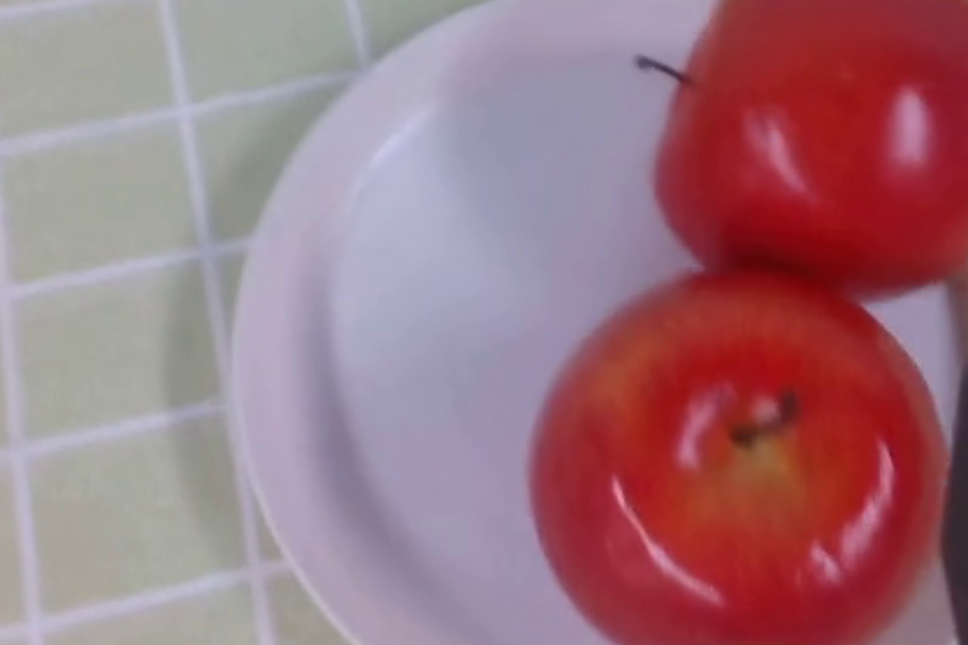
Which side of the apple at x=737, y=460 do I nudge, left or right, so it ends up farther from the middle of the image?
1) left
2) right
1)
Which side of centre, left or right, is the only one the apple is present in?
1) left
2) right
2)
